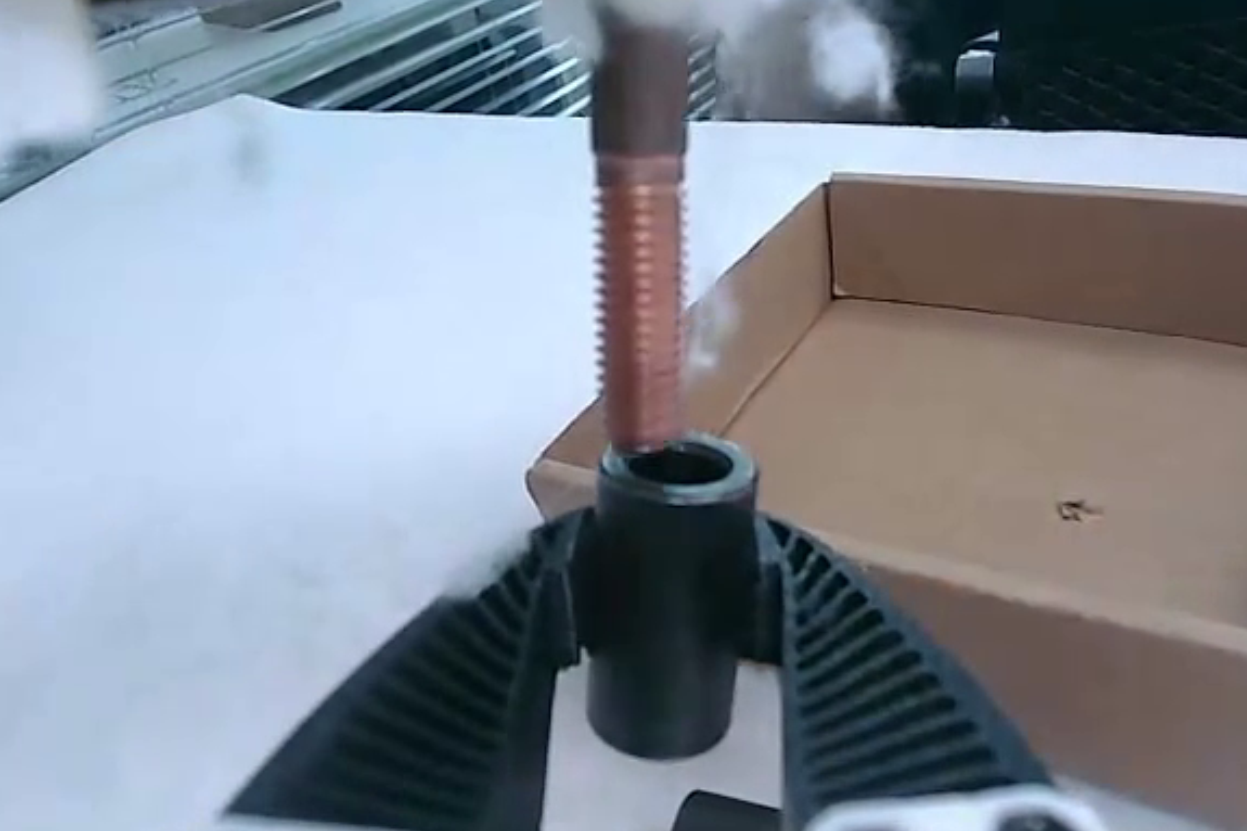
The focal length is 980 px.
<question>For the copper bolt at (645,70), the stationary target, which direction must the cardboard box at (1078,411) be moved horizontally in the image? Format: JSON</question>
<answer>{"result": "left"}</answer>
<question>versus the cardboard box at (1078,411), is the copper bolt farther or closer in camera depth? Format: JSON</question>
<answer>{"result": "closer"}</answer>
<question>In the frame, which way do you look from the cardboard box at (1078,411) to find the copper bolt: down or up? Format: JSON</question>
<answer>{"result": "up"}</answer>
